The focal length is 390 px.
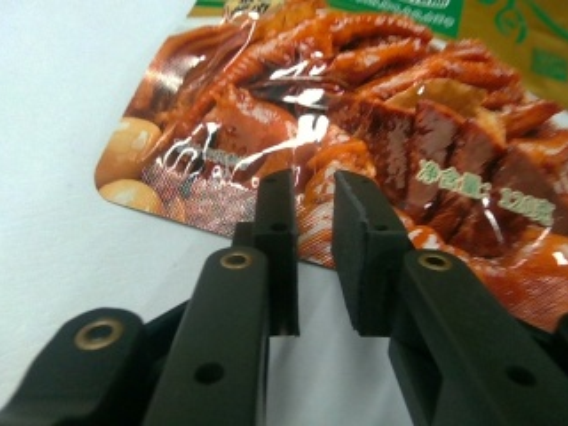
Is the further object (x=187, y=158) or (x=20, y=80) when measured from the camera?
(x=20, y=80)

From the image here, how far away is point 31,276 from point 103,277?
0.071 feet

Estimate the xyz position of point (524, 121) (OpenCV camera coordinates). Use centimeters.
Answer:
(8.2, -3.1, 12.9)

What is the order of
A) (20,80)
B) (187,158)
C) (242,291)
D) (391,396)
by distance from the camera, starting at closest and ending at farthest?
(242,291), (391,396), (187,158), (20,80)

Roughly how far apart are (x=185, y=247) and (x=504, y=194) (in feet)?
0.322

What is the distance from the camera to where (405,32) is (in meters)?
0.142

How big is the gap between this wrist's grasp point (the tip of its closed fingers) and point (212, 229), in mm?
33

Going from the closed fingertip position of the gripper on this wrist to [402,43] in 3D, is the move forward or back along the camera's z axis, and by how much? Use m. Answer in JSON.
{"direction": "forward", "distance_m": 0.028}

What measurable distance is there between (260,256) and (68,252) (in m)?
0.074

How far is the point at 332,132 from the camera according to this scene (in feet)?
0.403

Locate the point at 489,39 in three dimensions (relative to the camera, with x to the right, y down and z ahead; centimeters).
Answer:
(7.7, -6.5, 14.3)

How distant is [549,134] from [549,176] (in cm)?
1.8

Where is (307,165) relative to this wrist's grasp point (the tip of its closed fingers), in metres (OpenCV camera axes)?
(-0.003, -0.017, 0.008)

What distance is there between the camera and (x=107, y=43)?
15.5cm

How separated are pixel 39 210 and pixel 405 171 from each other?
11.6 centimetres

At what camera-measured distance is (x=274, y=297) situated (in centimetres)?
7.9

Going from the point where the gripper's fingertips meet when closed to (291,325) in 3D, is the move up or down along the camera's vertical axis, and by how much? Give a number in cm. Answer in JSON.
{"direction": "down", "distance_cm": 2.2}

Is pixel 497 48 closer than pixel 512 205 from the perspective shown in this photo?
No

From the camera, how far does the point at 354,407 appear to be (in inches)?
3.86

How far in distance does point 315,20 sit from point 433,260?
108 millimetres

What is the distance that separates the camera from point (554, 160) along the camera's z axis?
123 millimetres

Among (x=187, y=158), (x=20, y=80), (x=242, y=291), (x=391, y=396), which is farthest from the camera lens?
(x=20, y=80)

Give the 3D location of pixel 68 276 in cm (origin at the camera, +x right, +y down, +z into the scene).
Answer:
(-6.4, 1.9, 11.3)

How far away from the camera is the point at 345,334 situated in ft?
0.347

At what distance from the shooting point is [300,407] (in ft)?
0.322

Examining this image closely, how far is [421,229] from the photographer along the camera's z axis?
0.112 metres

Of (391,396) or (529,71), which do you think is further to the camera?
(529,71)
